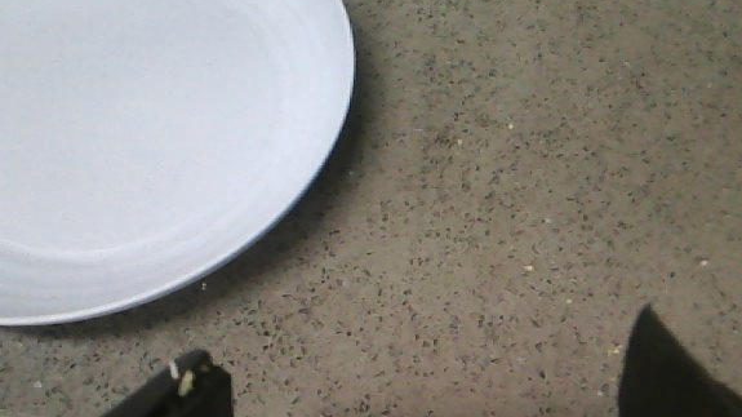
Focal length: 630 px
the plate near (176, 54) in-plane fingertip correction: Left: 11.8 cm, up: 3.6 cm.
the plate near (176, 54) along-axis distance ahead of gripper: 22.1 cm.
